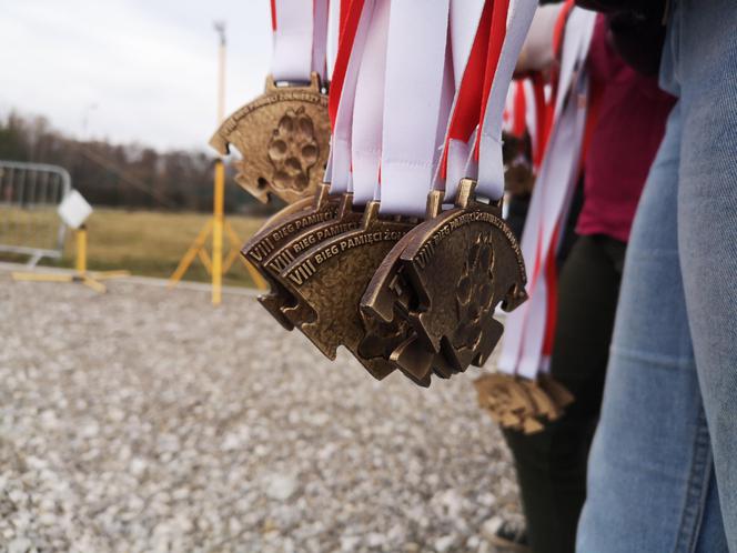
Question: How far are the medal with flower emblem located at (280, 141) and the bronze medal located at (450, 285) from each other?
[a] 32.4 centimeters [b] 23.0 centimeters [c] 16.4 centimeters [d] 11.6 centimeters
Answer: d

Question: How far are the point at (623, 150) and the point at (372, 121) from each other?
[a] 25.3 centimeters [b] 52.1 centimeters [c] 107.0 centimeters
Answer: a

Question: How far are the point at (319, 86) and the point at (451, 8) from each other?
[a] 7.2 centimeters [b] 15.9 centimeters [c] 34.9 centimeters [d] 3.3 centimeters
Answer: a

Question: Can you tell me which is farther away, the medal with flower emblem located at (280, 141) or the bronze medal located at (450, 285)?
[a] the medal with flower emblem [b] the bronze medal
Answer: a

Question: Tell me the distance between the camera and the point at (372, 121).
[a] 67.6 centimeters [b] 36.6 centimeters
Answer: b

